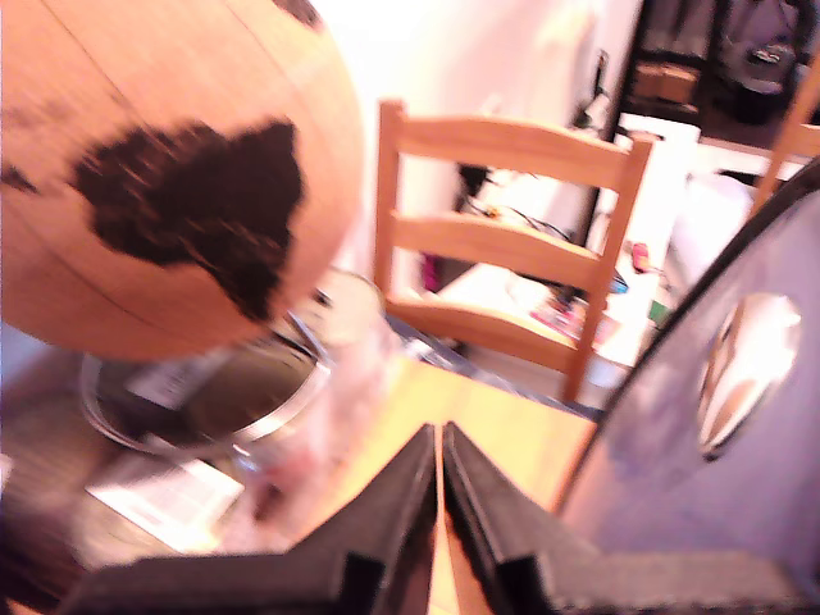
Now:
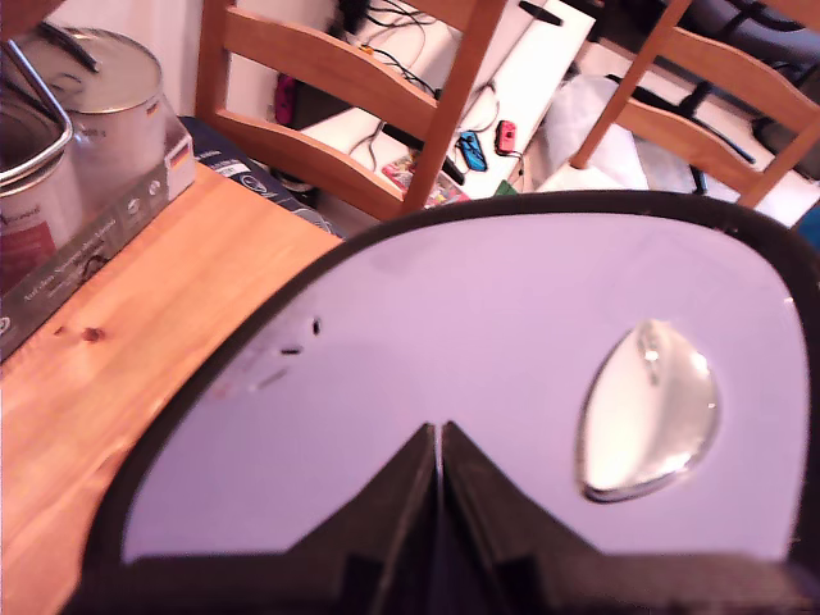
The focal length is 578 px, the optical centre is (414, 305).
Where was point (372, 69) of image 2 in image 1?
[529, 239]
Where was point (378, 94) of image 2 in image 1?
[536, 257]
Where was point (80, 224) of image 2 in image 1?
[329, 437]
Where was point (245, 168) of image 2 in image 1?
[425, 346]
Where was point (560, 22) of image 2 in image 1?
[662, 138]
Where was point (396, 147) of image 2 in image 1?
[536, 288]
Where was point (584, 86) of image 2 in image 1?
[706, 190]
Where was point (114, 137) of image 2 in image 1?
[346, 355]
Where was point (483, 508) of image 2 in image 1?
on the gripper
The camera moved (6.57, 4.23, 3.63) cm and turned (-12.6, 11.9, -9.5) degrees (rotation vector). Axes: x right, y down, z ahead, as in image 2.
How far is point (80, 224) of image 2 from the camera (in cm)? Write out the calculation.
Same point in image 1: (329, 437)
Lens distortion: small
Without the rotation = (329, 437) rotated by (12.6, -11.9, 9.5) degrees = (193, 285)
Parallax in x = 193 − 80 = 113 px
Pixels from centre = 193 − 414 = -221 px
Depth = (focal length × move right − pixels from centre × move ahead) ÷ parallax = (578 × 6.57 − (-221) × 3.63) ÷ 113 = (3797.46 − (-802.23)) ÷ 113 = 4599.69 ÷ 113 = 40.7 cm
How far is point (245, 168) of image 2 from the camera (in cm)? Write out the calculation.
Same point in image 1: (425, 346)
Lens distortion: small
Without the rotation = (425, 346) rotated by (12.6, -11.9, 9.5) degrees = (307, 209)
Parallax in x = 307 − 245 = 62 px
Pixels from centre = 307 − 414 = -107 px
Depth = (focal length × move right − pixels from centre × move ahead) ÷ parallax = (578 × 6.57 − (-107) × 3.63) ÷ 62 = (3797.46 − (-388.41)) ÷ 62 = 4185.87 ÷ 62 = 67.5 cm
